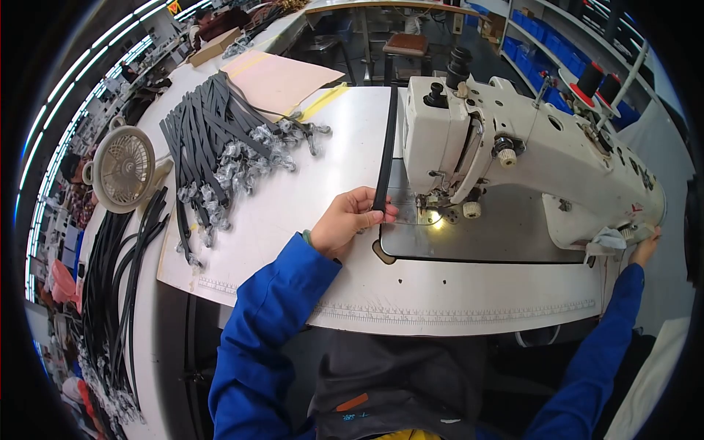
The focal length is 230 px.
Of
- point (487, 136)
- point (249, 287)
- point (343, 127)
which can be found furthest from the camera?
point (343, 127)

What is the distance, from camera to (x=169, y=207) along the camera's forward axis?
417mm

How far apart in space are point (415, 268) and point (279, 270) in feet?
0.641

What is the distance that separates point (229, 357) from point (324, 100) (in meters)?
0.541

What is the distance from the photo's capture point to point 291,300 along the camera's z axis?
10.79 inches

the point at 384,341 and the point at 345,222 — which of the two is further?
the point at 384,341

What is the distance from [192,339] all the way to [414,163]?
71.6 centimetres

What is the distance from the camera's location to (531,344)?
2.029ft

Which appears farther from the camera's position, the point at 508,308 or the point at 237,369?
the point at 508,308

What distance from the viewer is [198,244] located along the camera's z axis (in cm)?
37.5

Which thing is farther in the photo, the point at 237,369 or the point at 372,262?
the point at 372,262

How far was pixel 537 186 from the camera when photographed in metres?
0.175

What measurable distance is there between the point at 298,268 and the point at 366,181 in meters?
0.194

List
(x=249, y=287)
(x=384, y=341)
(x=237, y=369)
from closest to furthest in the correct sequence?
(x=237, y=369) → (x=249, y=287) → (x=384, y=341)

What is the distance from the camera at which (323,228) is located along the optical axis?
0.286 m

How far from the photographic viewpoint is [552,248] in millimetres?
302

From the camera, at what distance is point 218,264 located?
35.5cm

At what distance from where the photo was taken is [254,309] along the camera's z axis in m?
0.258

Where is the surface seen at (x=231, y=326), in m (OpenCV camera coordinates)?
(-0.176, 0.132, 0.250)

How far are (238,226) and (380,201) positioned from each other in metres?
0.264

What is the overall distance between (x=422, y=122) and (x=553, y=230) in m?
0.355

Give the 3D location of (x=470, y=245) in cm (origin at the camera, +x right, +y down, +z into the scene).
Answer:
(17.4, 2.5, 32.6)

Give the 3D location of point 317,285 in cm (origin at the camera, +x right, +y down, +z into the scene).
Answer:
(-5.5, 7.3, 28.4)
